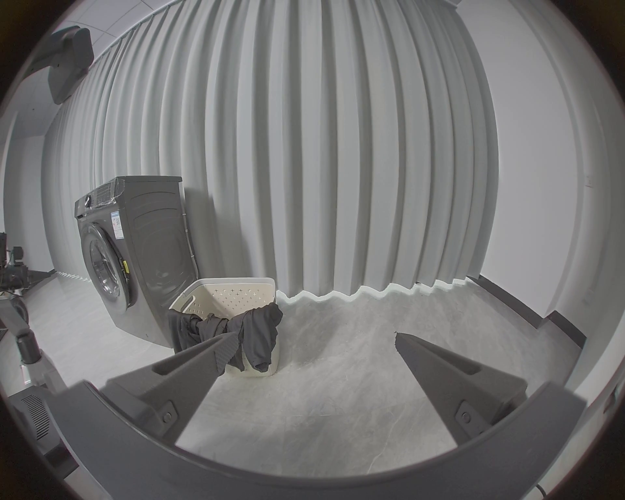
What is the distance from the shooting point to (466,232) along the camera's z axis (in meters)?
1.023

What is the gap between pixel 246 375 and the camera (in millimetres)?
565

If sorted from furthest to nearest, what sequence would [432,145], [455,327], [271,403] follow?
[432,145] > [455,327] > [271,403]

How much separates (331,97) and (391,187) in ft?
2.091

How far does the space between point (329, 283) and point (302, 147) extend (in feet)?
2.873

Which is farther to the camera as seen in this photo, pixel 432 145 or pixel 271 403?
pixel 432 145

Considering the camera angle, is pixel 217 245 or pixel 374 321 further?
pixel 217 245

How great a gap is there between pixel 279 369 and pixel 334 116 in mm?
1322

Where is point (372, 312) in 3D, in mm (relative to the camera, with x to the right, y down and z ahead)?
(370, 390, 976)

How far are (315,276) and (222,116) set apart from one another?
3.793 ft

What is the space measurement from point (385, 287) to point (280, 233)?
815 millimetres

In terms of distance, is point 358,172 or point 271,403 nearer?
point 271,403

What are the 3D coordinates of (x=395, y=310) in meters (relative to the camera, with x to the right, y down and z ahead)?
(0.524, 0.385, 0.979)

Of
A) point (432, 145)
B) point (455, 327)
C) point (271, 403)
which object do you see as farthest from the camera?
point (432, 145)

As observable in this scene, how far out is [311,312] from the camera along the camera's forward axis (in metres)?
1.003

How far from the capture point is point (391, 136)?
0.815m

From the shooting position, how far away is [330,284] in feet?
3.763

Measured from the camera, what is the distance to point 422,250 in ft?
3.498

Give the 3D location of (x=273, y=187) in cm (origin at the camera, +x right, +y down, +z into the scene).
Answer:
(-23.2, -36.7, 94.7)

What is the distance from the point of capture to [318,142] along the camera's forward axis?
2.708ft

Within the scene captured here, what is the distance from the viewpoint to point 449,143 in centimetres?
80.1

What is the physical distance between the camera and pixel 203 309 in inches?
26.23

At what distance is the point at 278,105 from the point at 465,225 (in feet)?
4.809
